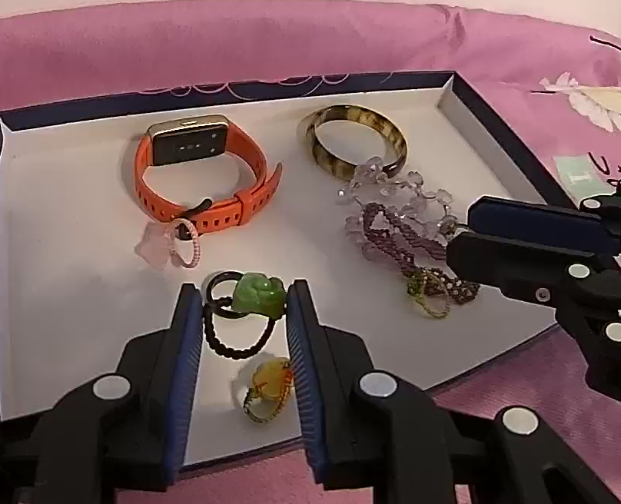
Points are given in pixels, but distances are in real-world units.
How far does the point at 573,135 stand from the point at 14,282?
0.412m

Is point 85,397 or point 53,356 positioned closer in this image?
point 85,397

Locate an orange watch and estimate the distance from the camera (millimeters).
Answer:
(204,171), 239 millimeters

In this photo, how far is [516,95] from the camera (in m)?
0.368

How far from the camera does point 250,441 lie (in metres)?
0.166

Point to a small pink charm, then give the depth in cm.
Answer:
(170, 245), 20.2 cm

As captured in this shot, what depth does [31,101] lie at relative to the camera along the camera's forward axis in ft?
0.856

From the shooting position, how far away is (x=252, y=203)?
21.6 cm

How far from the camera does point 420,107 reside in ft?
1.043

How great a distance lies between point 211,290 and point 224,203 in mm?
40

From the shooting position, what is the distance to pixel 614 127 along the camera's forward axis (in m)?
0.392

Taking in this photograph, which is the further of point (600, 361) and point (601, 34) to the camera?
point (601, 34)

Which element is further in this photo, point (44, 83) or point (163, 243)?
point (44, 83)

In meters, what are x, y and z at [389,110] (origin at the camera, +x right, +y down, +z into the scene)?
(0.055, -0.093, 0.305)

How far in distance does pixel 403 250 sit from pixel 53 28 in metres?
0.250

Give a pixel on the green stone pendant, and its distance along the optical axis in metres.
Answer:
(257,293), 0.127 metres

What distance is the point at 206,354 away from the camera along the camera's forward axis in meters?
0.183

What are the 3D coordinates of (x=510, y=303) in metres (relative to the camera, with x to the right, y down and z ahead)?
(0.105, 0.029, 0.232)

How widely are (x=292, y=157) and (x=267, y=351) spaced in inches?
4.59

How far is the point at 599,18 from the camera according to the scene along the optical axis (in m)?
0.465

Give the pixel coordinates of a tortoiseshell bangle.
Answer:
(353,144)

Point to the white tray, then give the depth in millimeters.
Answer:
(67, 234), 196 millimeters
